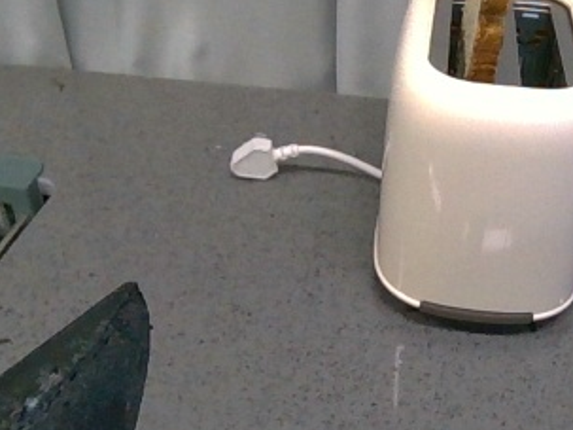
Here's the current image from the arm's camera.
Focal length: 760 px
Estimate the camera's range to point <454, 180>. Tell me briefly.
From where the picture was taken, point <454, 180> is about 41.4 centimeters away.

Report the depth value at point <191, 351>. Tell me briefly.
The range from the camera to point <191, 351> is 47.9 centimeters.

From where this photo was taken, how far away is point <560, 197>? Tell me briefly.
The depth of point <560, 197> is 41.0 centimeters.

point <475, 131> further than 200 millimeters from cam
Yes

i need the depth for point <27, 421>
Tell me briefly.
The distance between the lens and point <27, 421> is 7.8 centimeters.

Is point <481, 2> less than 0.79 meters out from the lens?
Yes

